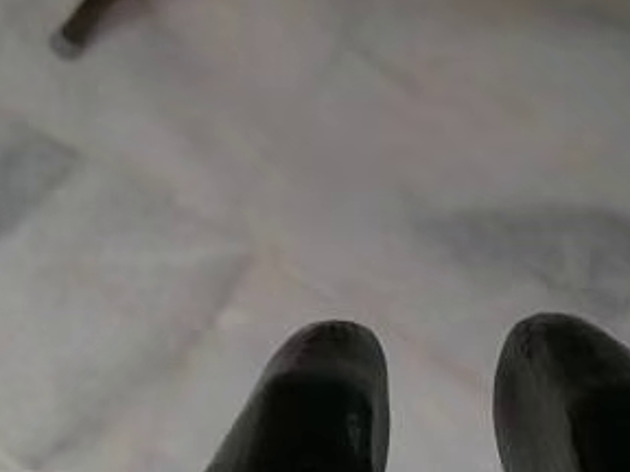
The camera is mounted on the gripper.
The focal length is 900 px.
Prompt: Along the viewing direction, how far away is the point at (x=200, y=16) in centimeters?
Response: 77.1

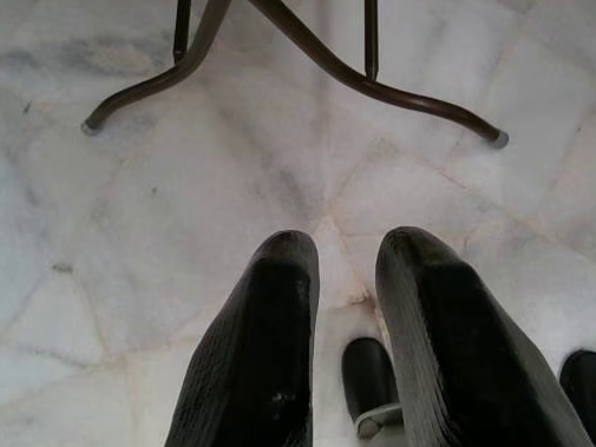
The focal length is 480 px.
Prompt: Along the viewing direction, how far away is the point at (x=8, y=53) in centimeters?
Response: 79.5

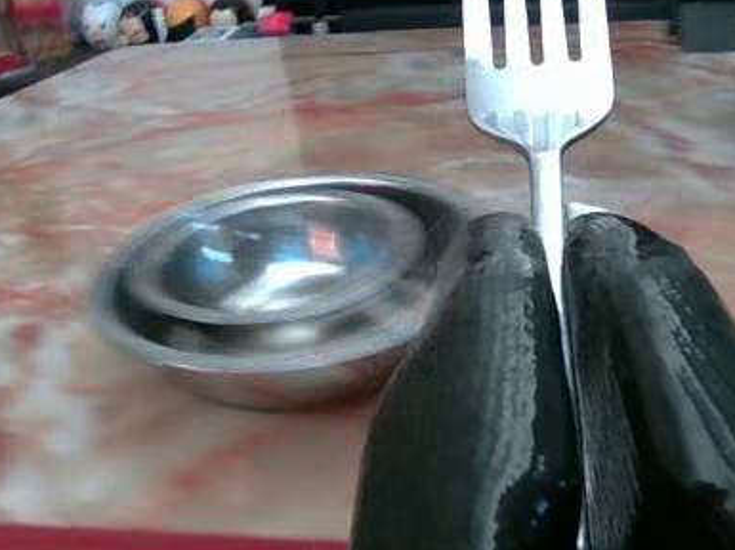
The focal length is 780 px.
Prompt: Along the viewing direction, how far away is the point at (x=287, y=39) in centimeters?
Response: 95.2

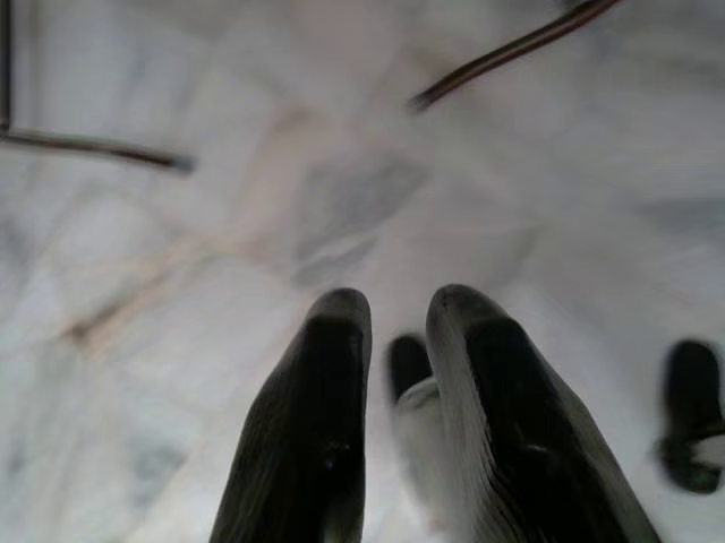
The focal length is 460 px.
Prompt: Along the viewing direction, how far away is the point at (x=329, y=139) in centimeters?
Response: 73.6

